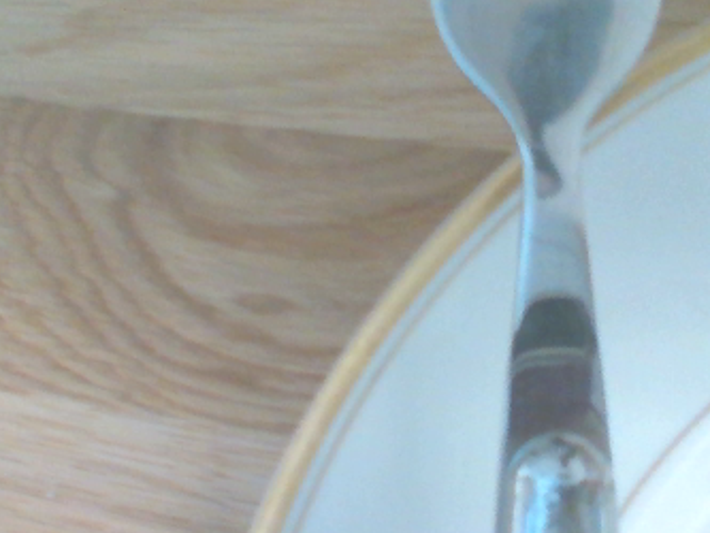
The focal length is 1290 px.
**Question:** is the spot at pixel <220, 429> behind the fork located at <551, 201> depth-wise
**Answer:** yes

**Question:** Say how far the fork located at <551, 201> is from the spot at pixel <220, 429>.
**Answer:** 0.081 m

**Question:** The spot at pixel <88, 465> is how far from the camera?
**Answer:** 0.210 m

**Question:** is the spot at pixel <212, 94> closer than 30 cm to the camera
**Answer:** yes

